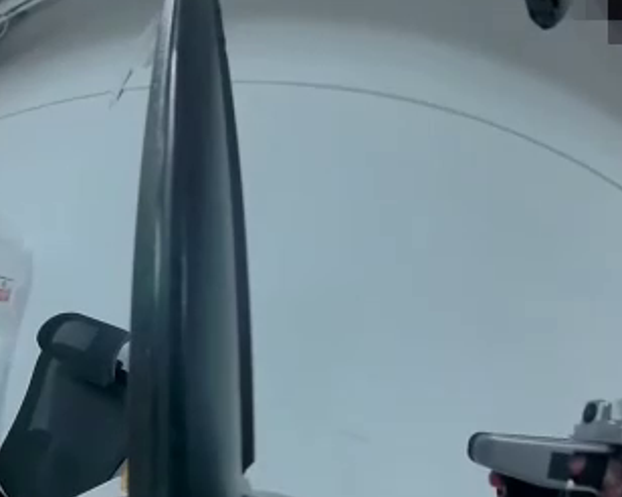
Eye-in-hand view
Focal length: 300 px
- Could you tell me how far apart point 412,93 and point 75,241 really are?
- 132.0 centimeters.
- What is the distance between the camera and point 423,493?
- 65.6 centimeters.
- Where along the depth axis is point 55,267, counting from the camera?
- 89.8 centimeters.
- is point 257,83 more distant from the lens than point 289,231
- Yep.
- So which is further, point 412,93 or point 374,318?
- Point 412,93.
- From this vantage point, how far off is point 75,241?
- 93.5 centimeters.
